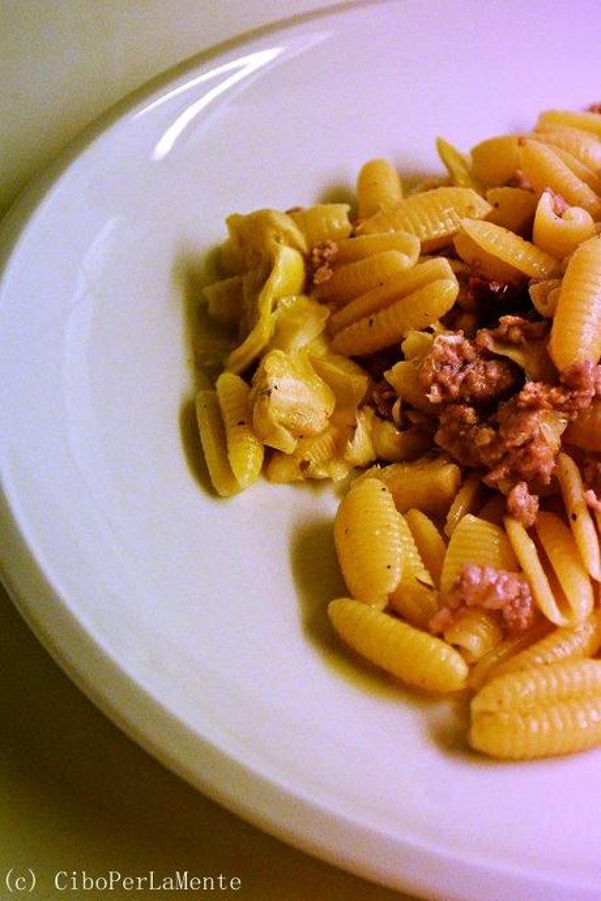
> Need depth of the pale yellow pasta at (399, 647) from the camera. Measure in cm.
28.1 cm
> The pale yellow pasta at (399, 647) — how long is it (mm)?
29 mm
